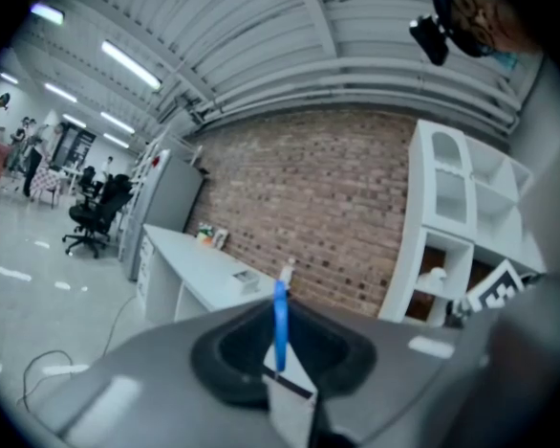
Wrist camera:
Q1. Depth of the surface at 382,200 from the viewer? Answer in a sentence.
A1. It's 830 millimeters away.

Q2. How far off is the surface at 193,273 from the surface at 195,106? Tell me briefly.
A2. About 2757 millimeters.

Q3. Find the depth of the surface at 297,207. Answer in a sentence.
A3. It's about 1079 millimeters away.

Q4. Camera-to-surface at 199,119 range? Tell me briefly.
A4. Maybe 1995 millimeters.

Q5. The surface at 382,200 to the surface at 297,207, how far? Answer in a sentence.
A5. It's about 596 millimeters.

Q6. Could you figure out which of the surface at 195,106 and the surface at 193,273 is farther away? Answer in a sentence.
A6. I think the surface at 195,106.

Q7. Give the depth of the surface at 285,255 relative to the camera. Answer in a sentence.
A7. It's roughly 1023 millimeters from the lens.

